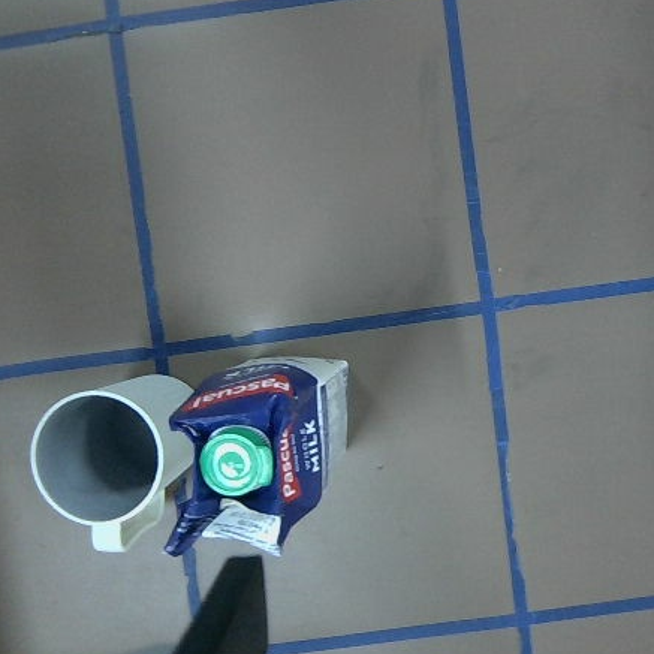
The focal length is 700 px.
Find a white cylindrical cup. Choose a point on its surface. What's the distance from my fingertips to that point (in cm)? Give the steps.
Where the fingertips would meet: pixel (471, 566), depth ≈ 16.0 cm
White cylindrical cup: pixel (107, 451), depth ≈ 49.0 cm
Forward = object depth - fingertip depth = 49.0 - 16.0 = 33.0 cm
Right of the fingertips ≈ -23.3 cm
Down from the fingertips ≈ 3.8 cm
Distance = √(forward² + right² + down²) = √(33.0² + (-23.3)² + 3.8²) = 40.6 cm
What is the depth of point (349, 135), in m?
0.500
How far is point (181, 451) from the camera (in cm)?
44.5
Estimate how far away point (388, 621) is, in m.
0.523
